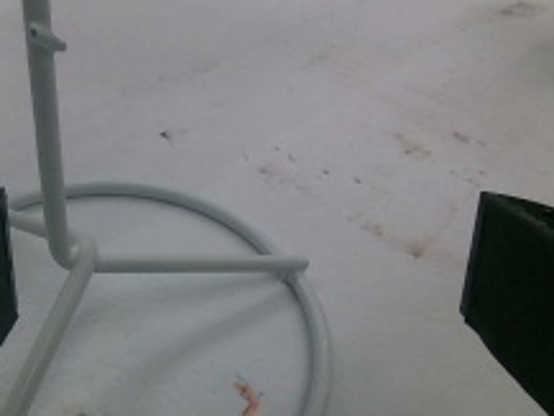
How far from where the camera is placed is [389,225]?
9.08 inches

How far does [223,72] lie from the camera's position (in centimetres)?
32.0

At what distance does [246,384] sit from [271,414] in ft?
0.04

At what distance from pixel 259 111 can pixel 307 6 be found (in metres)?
0.18

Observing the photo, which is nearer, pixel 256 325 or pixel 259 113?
pixel 256 325

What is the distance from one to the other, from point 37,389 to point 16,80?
193mm

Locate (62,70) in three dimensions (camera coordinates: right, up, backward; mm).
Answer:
(-120, 78, -294)

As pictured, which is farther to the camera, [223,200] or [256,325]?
[223,200]

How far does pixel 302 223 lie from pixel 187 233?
46mm

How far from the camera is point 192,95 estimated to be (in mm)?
292

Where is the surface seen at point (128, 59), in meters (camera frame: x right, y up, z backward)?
(-0.087, 0.087, -0.315)

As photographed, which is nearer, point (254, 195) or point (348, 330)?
point (348, 330)

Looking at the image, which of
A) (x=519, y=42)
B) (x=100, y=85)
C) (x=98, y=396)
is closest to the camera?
(x=98, y=396)

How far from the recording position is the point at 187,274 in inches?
7.50

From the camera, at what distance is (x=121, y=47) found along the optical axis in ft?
1.08

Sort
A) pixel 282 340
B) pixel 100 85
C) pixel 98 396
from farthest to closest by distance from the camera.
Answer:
pixel 100 85 > pixel 282 340 > pixel 98 396

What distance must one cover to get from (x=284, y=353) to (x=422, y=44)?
0.29m

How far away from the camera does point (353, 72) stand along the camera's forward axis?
343mm

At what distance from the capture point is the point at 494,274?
101 millimetres

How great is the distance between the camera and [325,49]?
14.43 inches

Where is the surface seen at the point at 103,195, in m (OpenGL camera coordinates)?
(-0.070, 0.005, -0.217)

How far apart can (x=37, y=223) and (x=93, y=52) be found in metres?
0.16

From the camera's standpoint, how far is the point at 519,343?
9.6 centimetres
